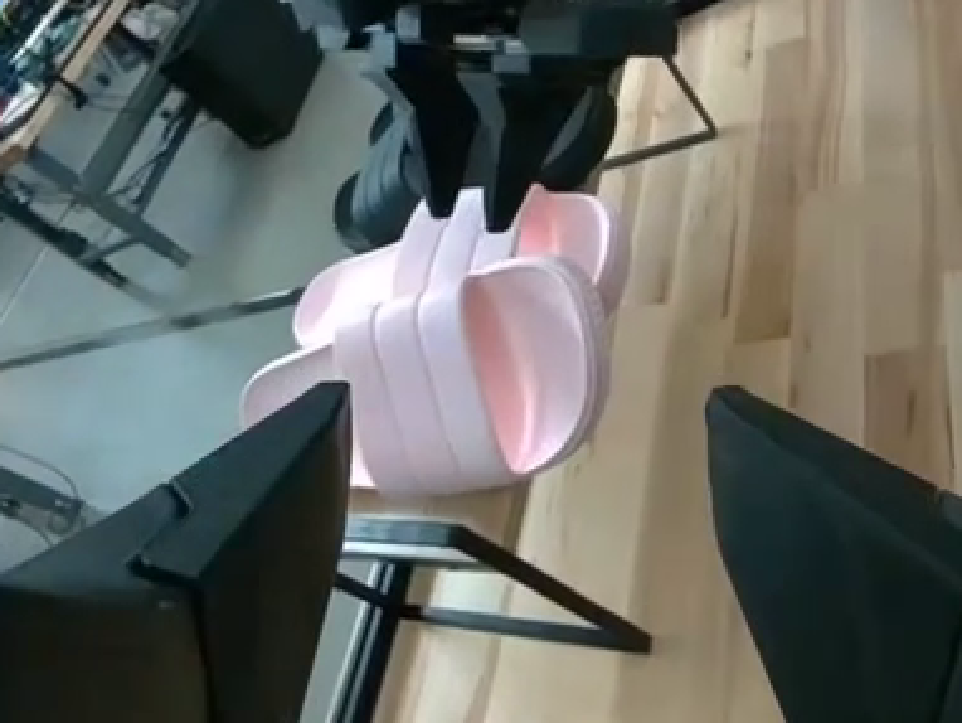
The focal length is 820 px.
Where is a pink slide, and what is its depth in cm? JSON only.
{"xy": [469, 361], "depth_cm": 38.3}
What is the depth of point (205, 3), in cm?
361.4
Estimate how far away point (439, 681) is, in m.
0.55
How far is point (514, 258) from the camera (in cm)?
38.9
